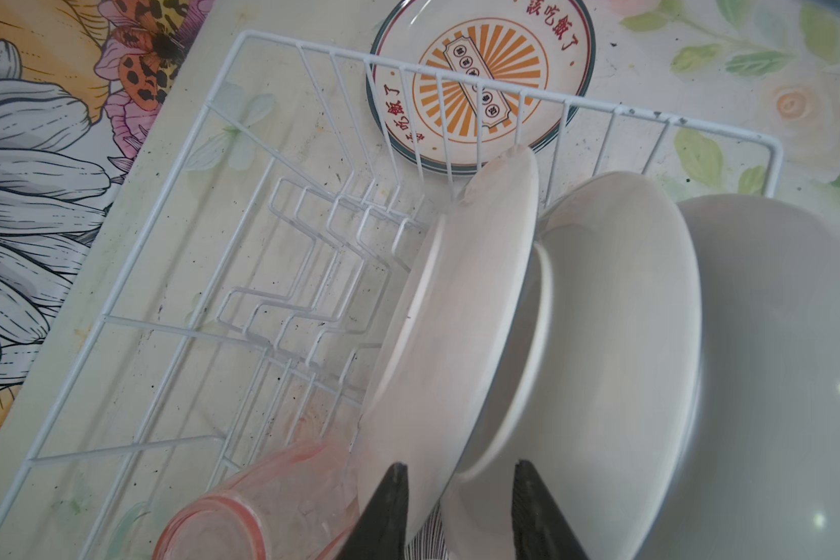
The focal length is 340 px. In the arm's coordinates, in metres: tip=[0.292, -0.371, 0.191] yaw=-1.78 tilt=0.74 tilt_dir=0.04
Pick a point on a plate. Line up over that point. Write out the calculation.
Plate: at (519, 40)
Going straight down, the gripper lands at: (459, 487)
Error right in the picture ≈ 0.026 m
Error up in the picture ≈ 0.303 m
Picture right, in the arm's axes = (cos(yaw), sin(yaw)) = (cos(-1.78), sin(-1.78)) = (-0.208, -0.978)
Picture up, in the arm's axes = (-sin(yaw), cos(yaw)) = (0.978, -0.208)
Move = error right × picture right + error up × picture up = 0.026 × (-0.208, -0.978) + 0.303 × (0.978, -0.208) = (0.291, -0.088) m
Target = tip + move = (0.292, -0.371) + (0.291, -0.088) = (0.583, -0.459) m
Length of the move = √(0.291² + (-0.088)²) = 0.304 m
Lined up to begin with (within 0.02 m)? 0.304 ≥ 0.02, so no
